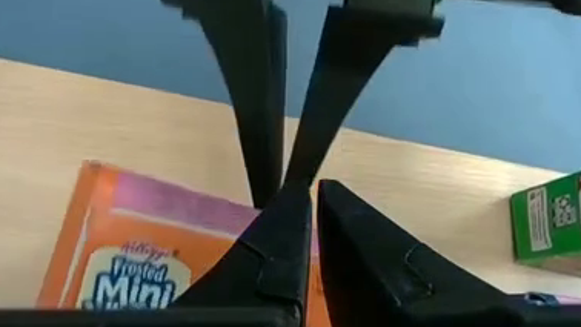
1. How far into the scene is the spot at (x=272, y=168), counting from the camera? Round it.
Around 6 inches.
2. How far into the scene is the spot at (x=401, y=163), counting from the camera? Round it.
Around 12 inches.
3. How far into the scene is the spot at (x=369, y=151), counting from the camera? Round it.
Around 11 inches.
